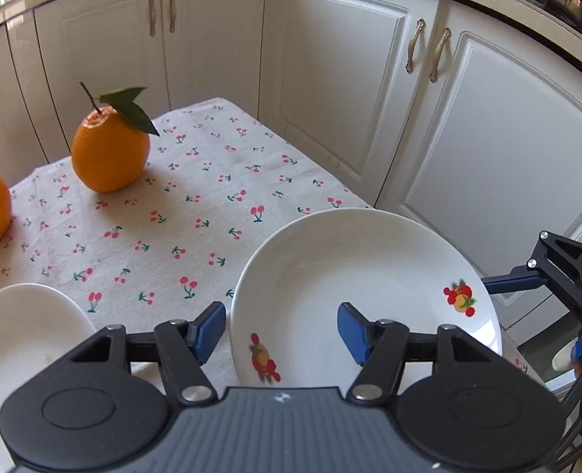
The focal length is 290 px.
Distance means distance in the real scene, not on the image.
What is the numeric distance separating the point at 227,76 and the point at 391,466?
1.135 m

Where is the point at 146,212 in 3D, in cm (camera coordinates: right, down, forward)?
(-13.0, -2.2, 23.7)

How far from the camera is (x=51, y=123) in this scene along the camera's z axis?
0.603 metres

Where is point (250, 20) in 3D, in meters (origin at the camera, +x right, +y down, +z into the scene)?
(-0.138, -0.768, 0.814)

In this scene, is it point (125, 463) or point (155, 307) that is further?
point (155, 307)

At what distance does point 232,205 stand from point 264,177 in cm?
4.9

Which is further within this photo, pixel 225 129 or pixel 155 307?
pixel 225 129

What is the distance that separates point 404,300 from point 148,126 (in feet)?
0.843

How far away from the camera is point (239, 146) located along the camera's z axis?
0.315 meters

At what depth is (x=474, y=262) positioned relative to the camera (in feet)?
2.281

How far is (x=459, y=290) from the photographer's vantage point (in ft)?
0.601

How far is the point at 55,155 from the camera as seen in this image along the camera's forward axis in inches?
26.66

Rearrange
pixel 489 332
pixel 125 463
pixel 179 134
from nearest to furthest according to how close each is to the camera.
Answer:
pixel 125 463
pixel 489 332
pixel 179 134

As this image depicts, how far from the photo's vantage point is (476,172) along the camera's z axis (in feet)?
1.909

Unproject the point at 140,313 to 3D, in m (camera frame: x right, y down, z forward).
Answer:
(-0.104, 0.053, 0.178)

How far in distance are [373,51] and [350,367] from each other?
0.745 metres

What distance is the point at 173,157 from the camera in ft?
0.956

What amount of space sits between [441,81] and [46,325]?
77.8 cm

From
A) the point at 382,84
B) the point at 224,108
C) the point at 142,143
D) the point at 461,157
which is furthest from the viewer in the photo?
the point at 382,84

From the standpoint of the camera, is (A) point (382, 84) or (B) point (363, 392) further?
(A) point (382, 84)

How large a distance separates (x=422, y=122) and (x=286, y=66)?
536 mm

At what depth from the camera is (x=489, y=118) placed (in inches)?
19.27

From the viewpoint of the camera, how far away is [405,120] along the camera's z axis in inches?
26.25
